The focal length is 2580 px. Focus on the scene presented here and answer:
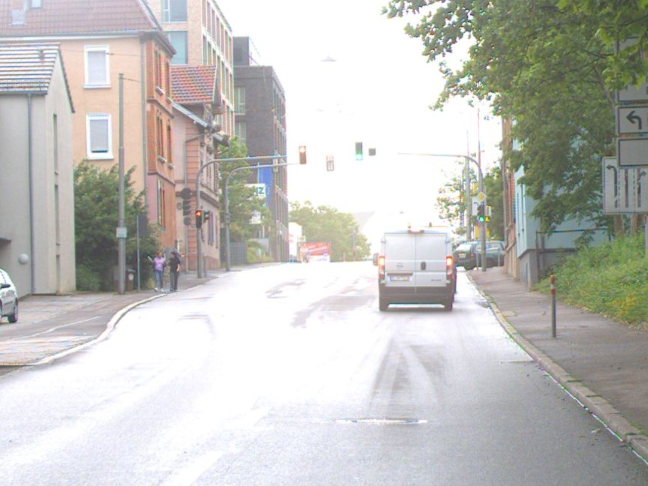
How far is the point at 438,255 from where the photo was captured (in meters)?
69.8

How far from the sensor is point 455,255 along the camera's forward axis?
2749 inches

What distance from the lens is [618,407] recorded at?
24.6 metres

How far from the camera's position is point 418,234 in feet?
229

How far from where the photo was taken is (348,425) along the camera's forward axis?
22797 millimetres

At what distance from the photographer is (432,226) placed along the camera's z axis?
69854mm

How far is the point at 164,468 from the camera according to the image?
18.3 metres
